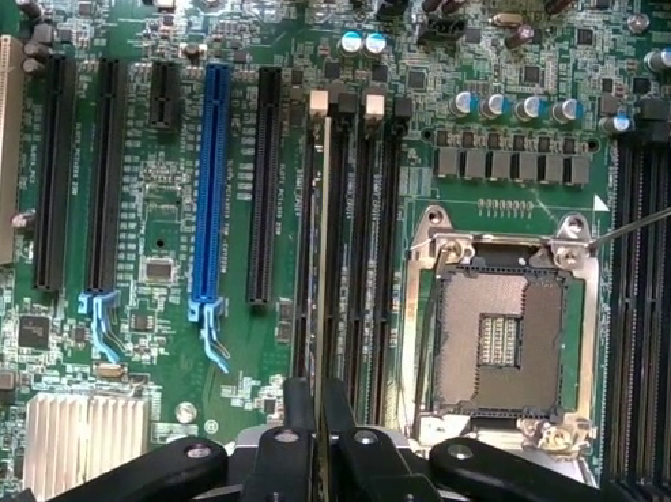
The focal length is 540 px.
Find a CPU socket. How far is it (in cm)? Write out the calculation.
Pixel: (505, 332)
Edges: (401, 322), (595, 336)
Size in the image = √((595 − 401)² + (336 − 322)²) = 195 px
Physical size ≈ 7.8 cm
Distance from the camera = focal length × physical size ÷ size in the image = 540 × 7.8 ÷ 195 = 21.6 cm
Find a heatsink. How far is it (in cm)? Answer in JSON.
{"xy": [85, 441], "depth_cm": 20.3}
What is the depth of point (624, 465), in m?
0.208
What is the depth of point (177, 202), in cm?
21.2
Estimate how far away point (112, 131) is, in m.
0.206
